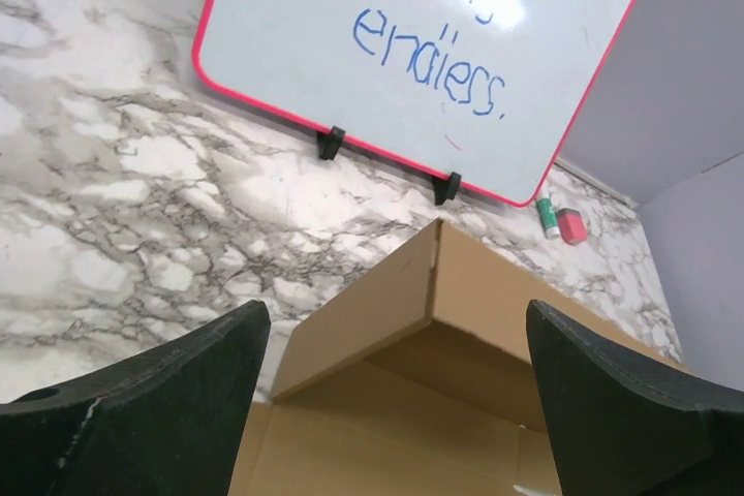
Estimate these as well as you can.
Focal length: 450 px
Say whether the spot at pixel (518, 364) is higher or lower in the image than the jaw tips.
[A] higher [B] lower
B
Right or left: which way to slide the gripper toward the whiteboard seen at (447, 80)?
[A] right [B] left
A
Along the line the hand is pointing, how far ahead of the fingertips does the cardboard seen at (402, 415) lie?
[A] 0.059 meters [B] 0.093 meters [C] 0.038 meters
A
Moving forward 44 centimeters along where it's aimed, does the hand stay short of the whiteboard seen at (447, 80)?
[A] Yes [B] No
B
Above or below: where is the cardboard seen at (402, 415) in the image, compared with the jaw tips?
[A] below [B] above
A
